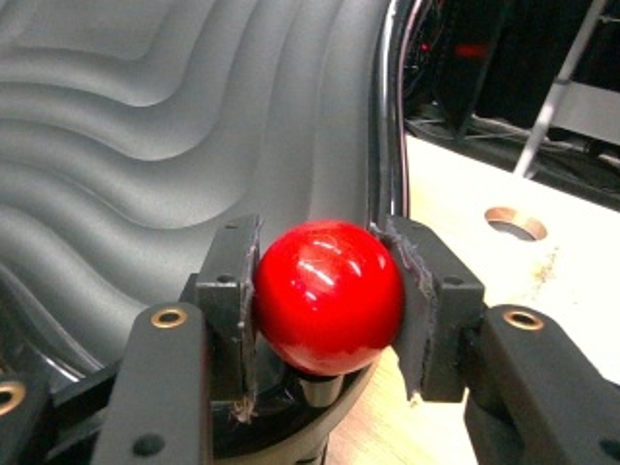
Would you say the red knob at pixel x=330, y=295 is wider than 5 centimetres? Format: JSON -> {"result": false}
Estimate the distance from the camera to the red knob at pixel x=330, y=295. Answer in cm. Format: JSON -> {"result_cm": 8.3}
